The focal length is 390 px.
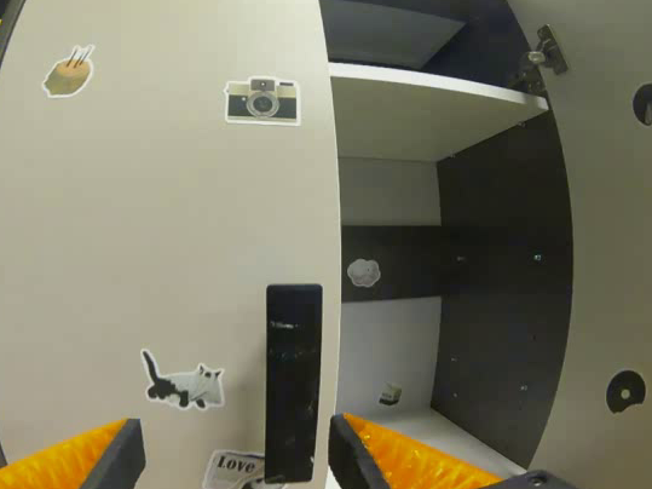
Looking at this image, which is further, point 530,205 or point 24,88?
point 530,205

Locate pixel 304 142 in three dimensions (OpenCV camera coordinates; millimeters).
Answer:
(-11, -71, 229)

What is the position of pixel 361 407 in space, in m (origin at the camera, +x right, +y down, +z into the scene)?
(0.063, 0.271, 0.530)

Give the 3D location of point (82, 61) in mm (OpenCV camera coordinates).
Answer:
(-157, -146, 198)

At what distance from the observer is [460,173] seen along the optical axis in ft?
1.644

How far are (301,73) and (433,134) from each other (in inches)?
9.54

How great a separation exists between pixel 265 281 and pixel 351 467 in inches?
5.19

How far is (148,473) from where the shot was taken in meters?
0.199

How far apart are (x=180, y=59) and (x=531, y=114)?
0.336 metres

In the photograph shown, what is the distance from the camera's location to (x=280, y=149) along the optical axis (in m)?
0.225

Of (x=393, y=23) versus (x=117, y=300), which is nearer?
(x=117, y=300)

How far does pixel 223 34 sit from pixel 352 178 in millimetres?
321

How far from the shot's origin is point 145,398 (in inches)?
7.93

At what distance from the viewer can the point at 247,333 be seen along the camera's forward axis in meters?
0.217

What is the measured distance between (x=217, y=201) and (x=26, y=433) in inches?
9.15

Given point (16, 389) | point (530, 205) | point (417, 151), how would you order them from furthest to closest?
point (417, 151), point (530, 205), point (16, 389)

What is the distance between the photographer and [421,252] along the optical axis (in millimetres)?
547

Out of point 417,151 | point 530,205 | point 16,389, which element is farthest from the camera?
point 417,151

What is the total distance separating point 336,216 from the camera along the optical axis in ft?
0.760

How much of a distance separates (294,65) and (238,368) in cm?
22.0

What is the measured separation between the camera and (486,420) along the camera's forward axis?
0.424m

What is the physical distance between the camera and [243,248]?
0.218 metres
